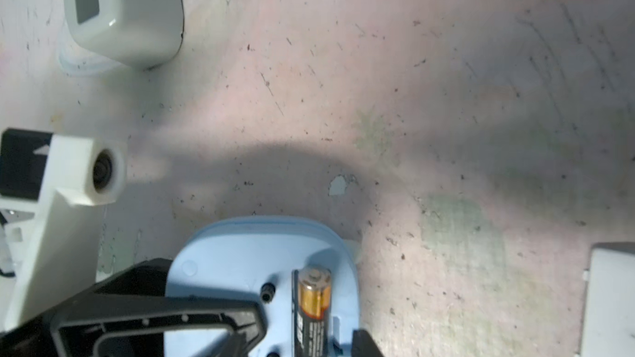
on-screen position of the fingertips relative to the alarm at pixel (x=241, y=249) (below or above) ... Below
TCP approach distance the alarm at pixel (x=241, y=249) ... 4.2 cm
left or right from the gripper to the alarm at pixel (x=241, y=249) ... Left
